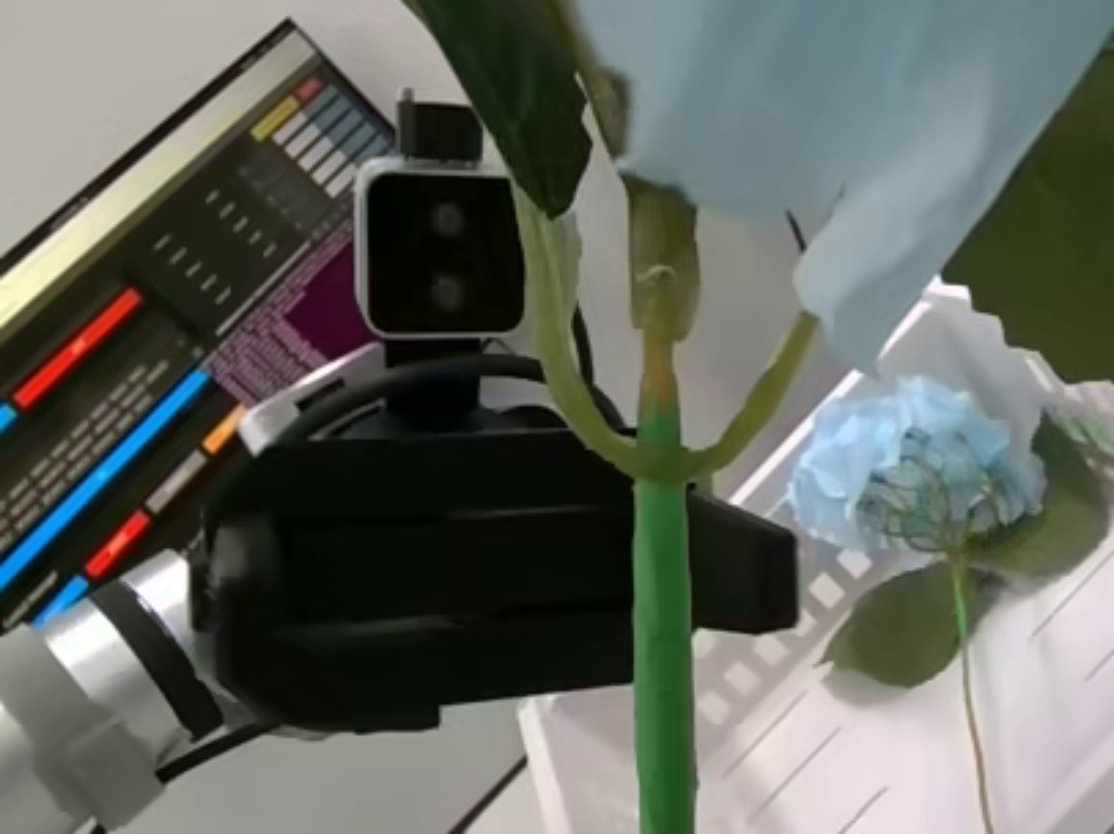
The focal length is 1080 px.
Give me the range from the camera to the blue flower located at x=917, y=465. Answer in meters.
Its depth is about 0.593 meters.

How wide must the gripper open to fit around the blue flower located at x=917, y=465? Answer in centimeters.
My estimate is 13.6 centimeters.

